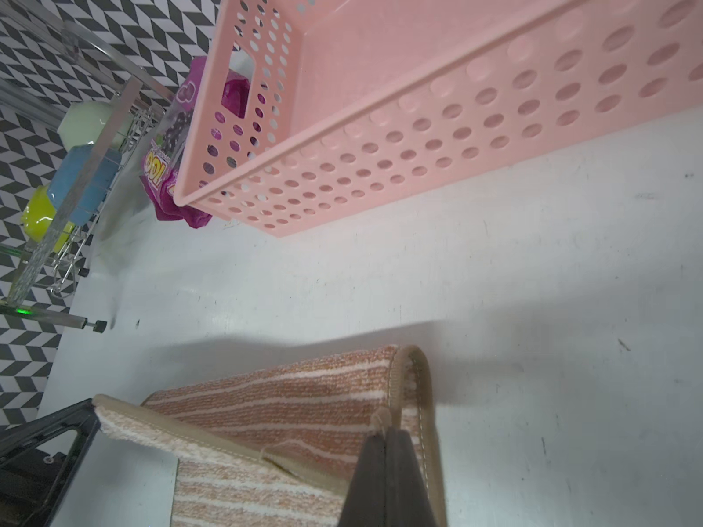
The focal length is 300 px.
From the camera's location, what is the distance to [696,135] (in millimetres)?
122

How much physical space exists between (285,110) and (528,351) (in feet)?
0.90

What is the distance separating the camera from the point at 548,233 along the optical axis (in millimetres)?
142

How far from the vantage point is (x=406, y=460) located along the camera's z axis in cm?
7.4

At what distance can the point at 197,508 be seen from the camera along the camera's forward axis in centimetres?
20.6

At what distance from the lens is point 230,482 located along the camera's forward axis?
190 mm

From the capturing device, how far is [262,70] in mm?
277

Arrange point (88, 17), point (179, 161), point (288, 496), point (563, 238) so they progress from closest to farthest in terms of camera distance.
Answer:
point (563, 238) < point (288, 496) < point (179, 161) < point (88, 17)

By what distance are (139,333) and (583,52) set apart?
0.43 meters

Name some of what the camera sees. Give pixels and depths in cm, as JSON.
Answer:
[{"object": "dishcloth", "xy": [286, 405], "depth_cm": 17.1}]

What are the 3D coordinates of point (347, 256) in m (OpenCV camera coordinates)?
(-0.002, -0.004, 0.204)

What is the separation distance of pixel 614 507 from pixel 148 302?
0.42 meters

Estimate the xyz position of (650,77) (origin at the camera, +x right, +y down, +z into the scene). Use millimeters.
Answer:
(112, -65, 112)

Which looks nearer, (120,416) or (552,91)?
(552,91)

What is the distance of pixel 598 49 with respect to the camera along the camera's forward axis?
0.10 m

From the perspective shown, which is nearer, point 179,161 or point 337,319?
point 337,319

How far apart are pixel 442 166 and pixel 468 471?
0.14 metres

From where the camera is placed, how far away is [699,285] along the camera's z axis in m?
0.11
